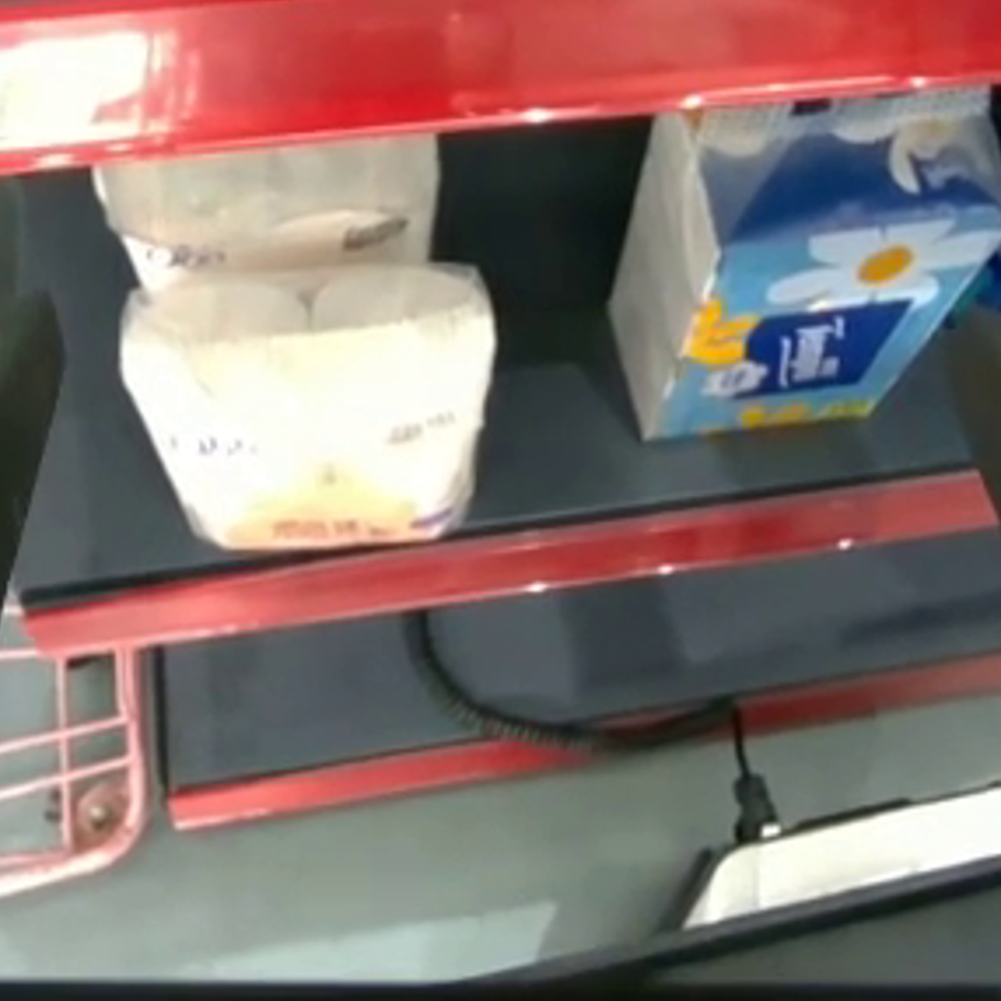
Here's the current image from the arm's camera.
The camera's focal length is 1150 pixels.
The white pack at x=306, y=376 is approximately 149 mm in width.
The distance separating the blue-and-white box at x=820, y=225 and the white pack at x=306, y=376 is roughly 228 mm.
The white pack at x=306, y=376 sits 495 mm from the camera.
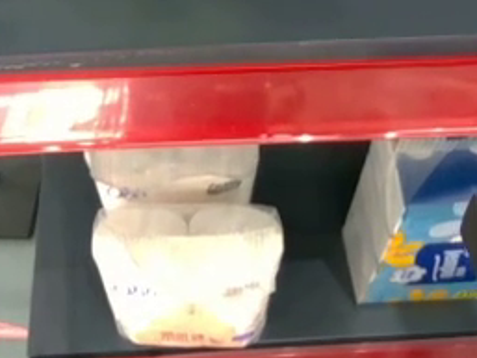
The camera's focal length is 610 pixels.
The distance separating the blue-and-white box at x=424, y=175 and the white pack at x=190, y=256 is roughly 202 mm.
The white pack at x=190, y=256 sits 514 mm from the camera.
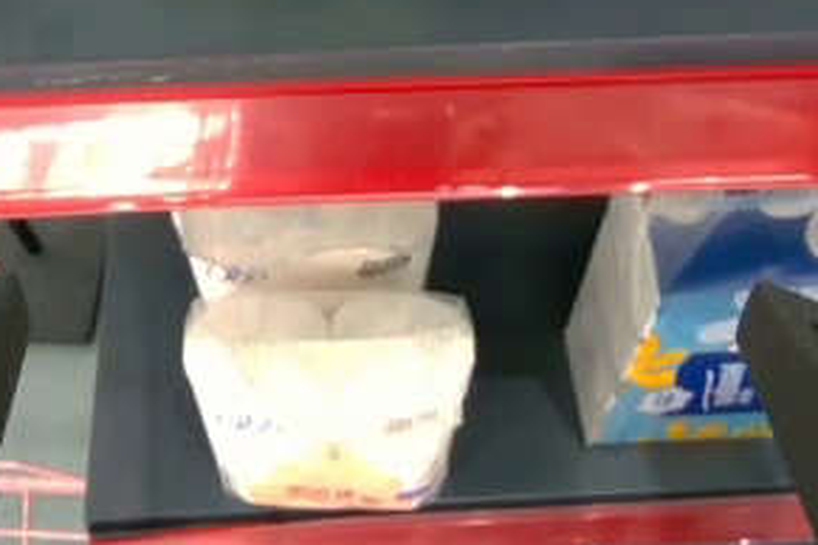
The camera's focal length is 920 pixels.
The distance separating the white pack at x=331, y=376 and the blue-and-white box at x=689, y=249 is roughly 203 mm.
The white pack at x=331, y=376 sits 512 mm from the camera.
